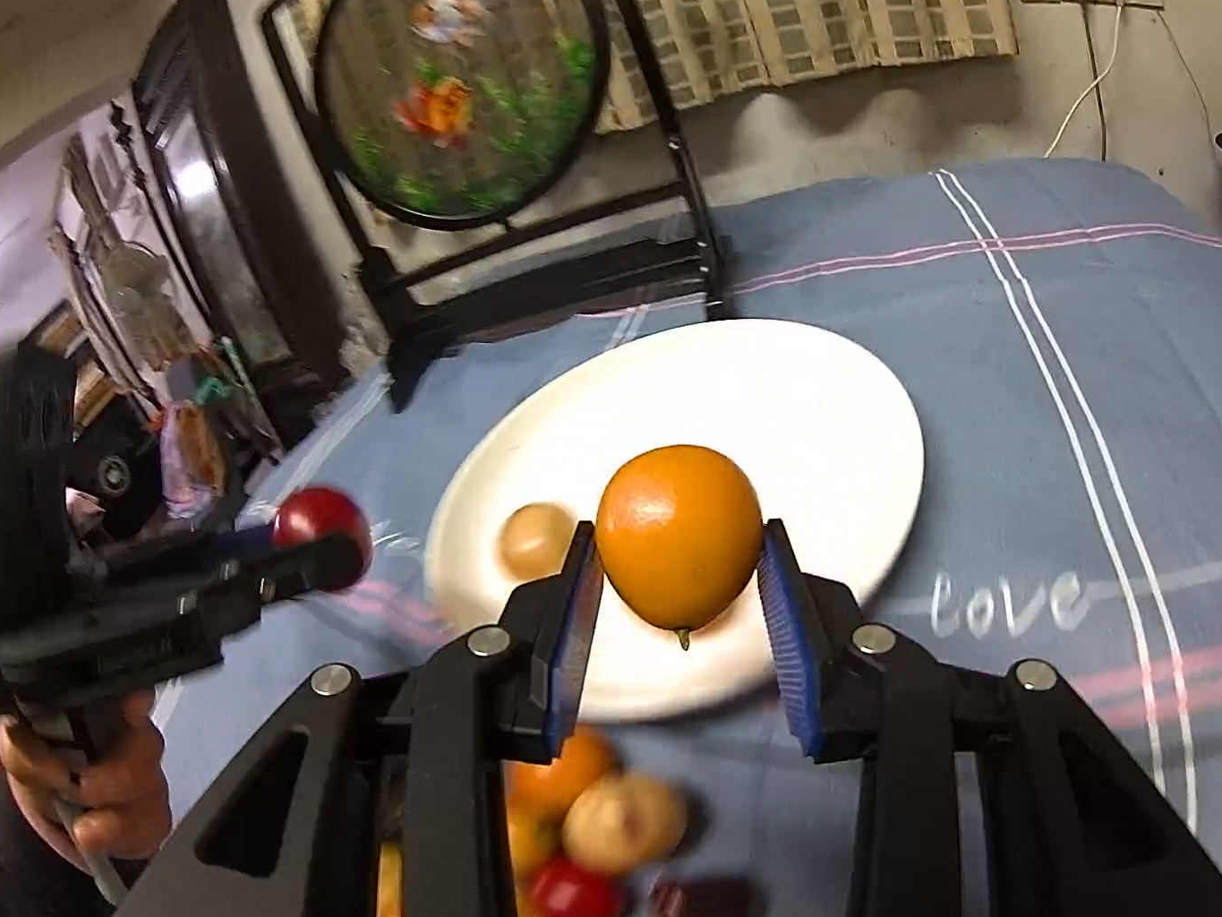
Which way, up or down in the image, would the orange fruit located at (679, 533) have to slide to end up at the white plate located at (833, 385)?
up
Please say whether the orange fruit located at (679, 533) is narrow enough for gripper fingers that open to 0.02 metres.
no
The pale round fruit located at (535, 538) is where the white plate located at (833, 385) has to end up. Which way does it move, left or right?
left
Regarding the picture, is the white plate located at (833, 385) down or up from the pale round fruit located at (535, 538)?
up
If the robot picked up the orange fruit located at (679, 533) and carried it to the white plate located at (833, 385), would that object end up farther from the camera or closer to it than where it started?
farther
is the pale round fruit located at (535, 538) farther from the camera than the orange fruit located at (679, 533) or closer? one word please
farther
